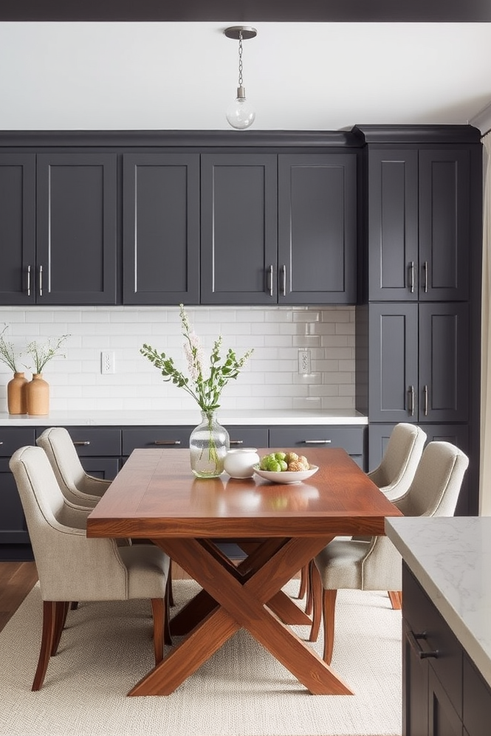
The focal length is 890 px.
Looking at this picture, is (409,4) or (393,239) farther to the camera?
(393,239)

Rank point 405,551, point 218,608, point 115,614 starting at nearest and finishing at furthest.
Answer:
point 405,551 → point 218,608 → point 115,614

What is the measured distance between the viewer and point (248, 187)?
215 inches

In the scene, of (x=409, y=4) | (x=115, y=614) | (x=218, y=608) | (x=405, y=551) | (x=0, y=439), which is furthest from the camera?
(x=0, y=439)

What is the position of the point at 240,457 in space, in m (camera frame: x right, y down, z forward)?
(-0.02, 0.37, 3.67)

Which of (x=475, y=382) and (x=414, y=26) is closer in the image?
(x=414, y=26)

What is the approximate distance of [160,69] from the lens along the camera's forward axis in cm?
415

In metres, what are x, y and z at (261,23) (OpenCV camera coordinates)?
(0.06, -1.31, 3.42)

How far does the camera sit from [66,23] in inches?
140

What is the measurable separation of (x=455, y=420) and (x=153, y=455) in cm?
196

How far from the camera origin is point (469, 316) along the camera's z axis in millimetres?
5341

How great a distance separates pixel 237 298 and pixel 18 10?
301 cm

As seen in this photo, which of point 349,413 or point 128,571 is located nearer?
point 128,571

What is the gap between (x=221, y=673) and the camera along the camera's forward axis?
11.2ft

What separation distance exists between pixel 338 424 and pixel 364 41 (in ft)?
7.58

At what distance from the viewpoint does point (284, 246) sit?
5470 millimetres

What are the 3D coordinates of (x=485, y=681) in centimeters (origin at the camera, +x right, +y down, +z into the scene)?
(35, 46, 129)

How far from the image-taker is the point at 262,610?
10.4ft

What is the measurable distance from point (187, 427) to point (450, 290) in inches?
69.7

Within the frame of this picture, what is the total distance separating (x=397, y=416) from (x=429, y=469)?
170 cm

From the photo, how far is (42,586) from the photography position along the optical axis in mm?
3250

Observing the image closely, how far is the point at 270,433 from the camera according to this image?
533 cm

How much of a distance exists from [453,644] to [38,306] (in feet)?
14.8
